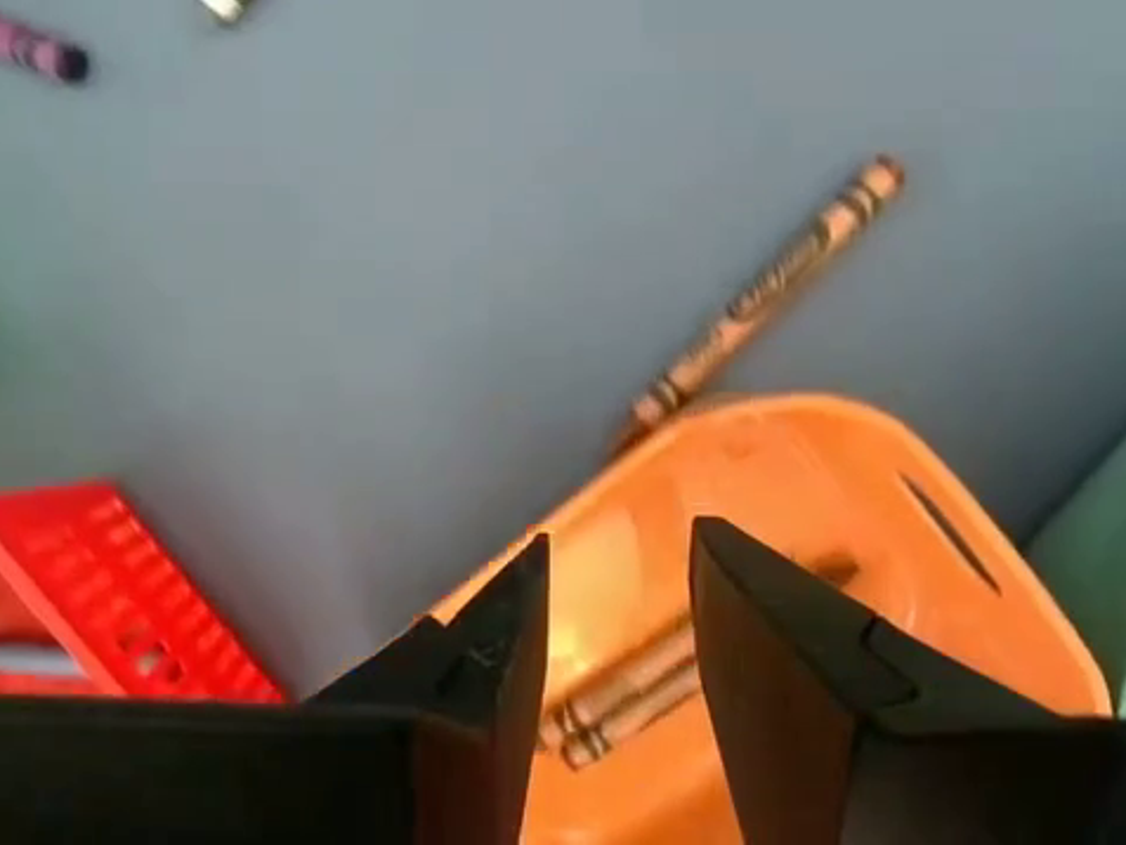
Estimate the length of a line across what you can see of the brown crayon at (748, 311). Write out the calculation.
Actual size ≈ 9.2 cm
Opposite edges: (609, 451), (898, 162)
Size in pixels = √((898 - 609)² + (451 - 162)²) = 409 px
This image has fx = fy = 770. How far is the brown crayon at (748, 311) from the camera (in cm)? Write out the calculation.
Depth = focal length · actual size / size in pixels = 770 · 9.2 / 409 = 17.3 cm
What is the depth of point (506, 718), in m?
0.06
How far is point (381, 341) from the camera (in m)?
0.19
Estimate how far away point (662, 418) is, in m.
0.18
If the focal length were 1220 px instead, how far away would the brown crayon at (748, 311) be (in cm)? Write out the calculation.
Depth = focal length · actual size / size in pixels = 1220 · 9.2 / 409 = 27.4 cm
